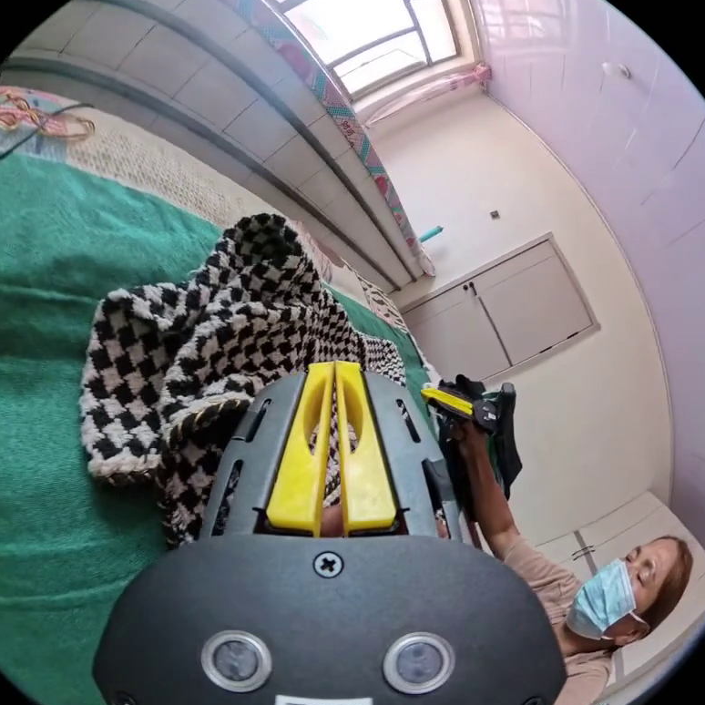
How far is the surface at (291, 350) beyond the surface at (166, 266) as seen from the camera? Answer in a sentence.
The distance from the camera to the surface at (291, 350) exceeds that to the surface at (166, 266) by 3.3 inches.

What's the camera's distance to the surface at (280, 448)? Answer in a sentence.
The surface at (280, 448) appears at a camera distance of 3.0 inches.

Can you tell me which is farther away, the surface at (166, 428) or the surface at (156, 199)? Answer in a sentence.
Of the pair the surface at (166, 428) and the surface at (156, 199), the one farther out is the surface at (156, 199).

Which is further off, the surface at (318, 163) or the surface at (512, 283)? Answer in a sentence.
Comparing the surface at (512, 283) and the surface at (318, 163), the more distant object is the surface at (512, 283).

